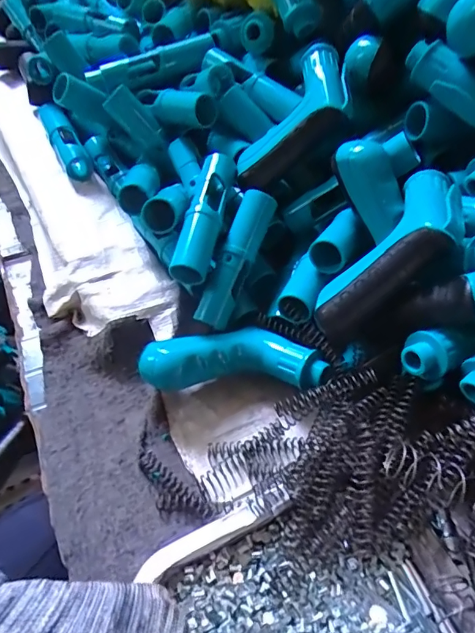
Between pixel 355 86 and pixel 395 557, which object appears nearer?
pixel 395 557

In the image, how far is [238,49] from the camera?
19.58 inches

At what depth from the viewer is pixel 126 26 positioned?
1.654ft

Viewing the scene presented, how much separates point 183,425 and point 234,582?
0.12m

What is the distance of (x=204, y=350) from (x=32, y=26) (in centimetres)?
57.3

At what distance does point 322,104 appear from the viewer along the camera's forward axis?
37.5 centimetres

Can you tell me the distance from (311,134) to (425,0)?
0.13 metres

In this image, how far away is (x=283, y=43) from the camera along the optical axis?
0.43 metres

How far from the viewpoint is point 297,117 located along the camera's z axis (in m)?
0.39

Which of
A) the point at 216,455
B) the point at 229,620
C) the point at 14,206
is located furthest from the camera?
the point at 14,206

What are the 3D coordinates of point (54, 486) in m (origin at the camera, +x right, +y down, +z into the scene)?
(-0.133, 0.123, 0.338)

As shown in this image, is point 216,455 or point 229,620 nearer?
point 229,620

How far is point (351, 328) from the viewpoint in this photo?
341 mm

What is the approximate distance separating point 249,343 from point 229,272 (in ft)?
0.20

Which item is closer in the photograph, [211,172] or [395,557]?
[395,557]

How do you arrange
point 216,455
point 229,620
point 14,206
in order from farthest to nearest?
point 14,206 → point 216,455 → point 229,620

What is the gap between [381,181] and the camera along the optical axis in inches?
13.63

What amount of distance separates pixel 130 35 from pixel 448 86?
0.34 meters

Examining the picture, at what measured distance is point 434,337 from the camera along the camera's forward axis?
1.007 feet

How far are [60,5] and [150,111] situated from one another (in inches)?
12.12

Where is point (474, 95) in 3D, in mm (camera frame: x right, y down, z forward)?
(176, -164, 346)

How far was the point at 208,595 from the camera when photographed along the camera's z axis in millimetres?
283

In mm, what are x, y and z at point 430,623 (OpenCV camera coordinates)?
(110, 176, 267)
